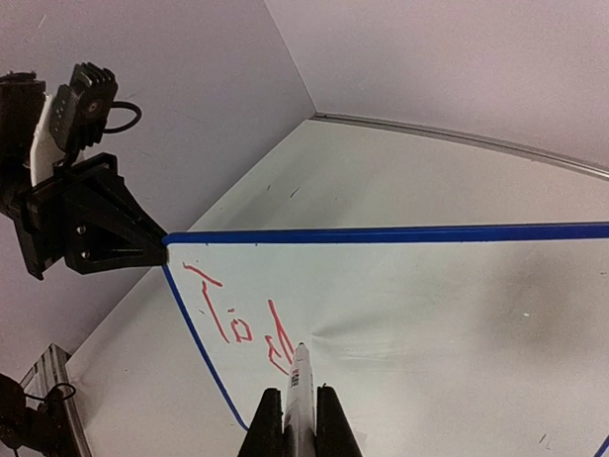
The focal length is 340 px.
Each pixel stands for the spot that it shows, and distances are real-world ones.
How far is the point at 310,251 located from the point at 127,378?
428 mm

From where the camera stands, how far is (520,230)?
11.3 centimetres

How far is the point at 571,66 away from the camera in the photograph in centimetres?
30.1

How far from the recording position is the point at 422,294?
14.2 centimetres

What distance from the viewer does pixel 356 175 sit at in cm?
52.4

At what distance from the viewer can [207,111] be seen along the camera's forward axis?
589mm

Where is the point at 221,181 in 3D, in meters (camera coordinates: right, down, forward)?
(-0.163, -0.093, 0.656)

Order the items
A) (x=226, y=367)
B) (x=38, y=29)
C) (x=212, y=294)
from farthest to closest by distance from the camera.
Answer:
(x=38, y=29)
(x=226, y=367)
(x=212, y=294)

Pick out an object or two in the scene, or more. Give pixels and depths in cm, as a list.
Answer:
- marker [302, 386]: 9.5 cm

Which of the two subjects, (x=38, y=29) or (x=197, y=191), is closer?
(x=38, y=29)

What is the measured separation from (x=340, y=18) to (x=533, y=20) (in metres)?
0.324

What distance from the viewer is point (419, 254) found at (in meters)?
0.136

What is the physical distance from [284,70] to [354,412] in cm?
65.9

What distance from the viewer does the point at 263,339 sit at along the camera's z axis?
206 mm

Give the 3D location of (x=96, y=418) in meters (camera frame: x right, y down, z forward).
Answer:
(-0.312, 0.286, 0.389)

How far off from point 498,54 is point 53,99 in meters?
0.495

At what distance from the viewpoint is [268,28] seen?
0.614 meters

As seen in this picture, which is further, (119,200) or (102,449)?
(102,449)
